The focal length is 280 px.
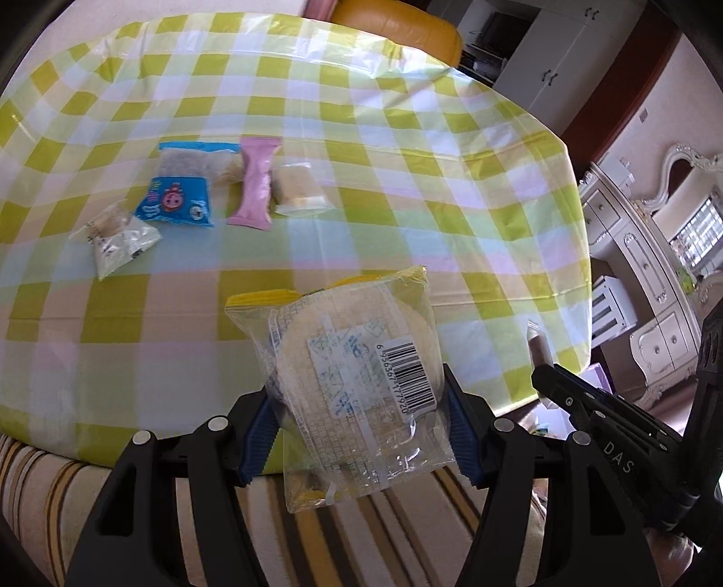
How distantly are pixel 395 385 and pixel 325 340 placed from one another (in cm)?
2.9

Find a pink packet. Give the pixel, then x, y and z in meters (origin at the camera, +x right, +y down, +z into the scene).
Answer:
(255, 185), at (-0.089, -0.096, 0.205)

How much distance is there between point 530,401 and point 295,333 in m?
0.25

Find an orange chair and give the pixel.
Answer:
(398, 32)

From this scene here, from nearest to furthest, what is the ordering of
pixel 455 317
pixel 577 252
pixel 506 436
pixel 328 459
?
1. pixel 506 436
2. pixel 328 459
3. pixel 455 317
4. pixel 577 252

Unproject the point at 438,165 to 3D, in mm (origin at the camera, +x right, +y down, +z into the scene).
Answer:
(116, -206, 376)

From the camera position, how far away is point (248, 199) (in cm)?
20.7

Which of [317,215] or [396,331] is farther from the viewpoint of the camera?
[317,215]

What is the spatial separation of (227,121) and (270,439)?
0.39 m

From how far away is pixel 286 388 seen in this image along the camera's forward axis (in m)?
0.09

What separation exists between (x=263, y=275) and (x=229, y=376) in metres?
0.08

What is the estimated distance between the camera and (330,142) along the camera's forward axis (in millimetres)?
333

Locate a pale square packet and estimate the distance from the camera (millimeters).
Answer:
(298, 192), 230 millimeters

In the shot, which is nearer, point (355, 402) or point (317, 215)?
point (355, 402)

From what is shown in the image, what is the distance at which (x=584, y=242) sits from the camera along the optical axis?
0.993ft

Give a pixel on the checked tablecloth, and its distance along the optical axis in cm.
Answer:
[361, 149], 34.4 cm

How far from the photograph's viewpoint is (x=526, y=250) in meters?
0.34

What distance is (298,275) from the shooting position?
20.9 centimetres

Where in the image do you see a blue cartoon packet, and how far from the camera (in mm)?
(180, 193), 172 mm

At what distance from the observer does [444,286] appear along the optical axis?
25.7 centimetres

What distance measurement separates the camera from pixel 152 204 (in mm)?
166

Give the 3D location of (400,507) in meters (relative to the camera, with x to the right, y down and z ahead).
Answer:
(0.021, 0.112, 0.120)

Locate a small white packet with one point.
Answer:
(115, 239)
